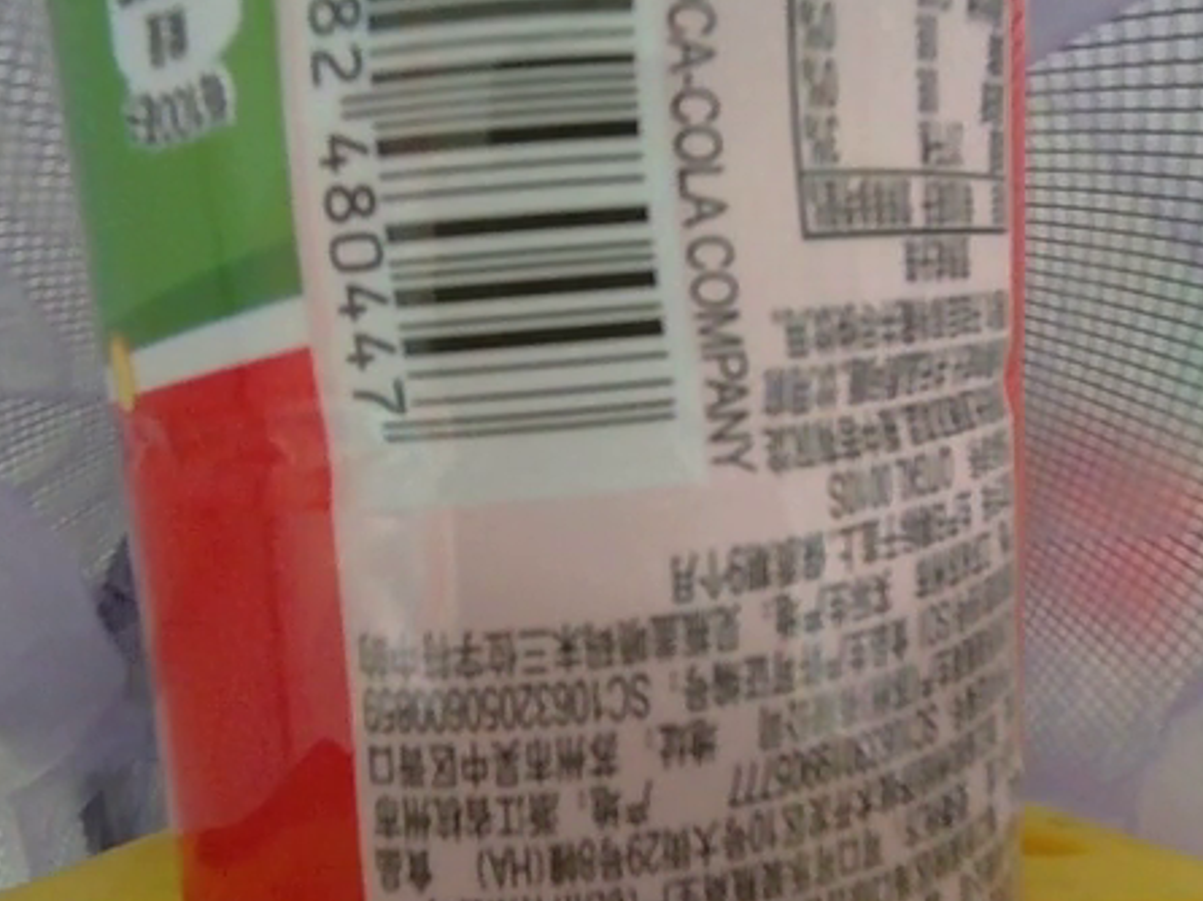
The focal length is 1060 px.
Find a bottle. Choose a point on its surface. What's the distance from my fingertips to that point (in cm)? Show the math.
Where the fingertips would meet: pixel (630, 849), depth ≈ 9.3 cm
Bottle: pixel (548, 155), depth ≈ 4.8 cm
Forward = object depth - fingertip depth = 4.8 - 9.3 = -4.5 cm
Right of the fingertips ≈ -0.4 cm
Down from the fingertips ≈ -4.9 cm
Straight-line distance = √(forward² + right² + down²) = √((-4.5)² + (-0.4)² + (-4.9)²) = 6.7 cm
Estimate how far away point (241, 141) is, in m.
0.050
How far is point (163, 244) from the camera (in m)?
0.053
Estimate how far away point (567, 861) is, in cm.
5.0
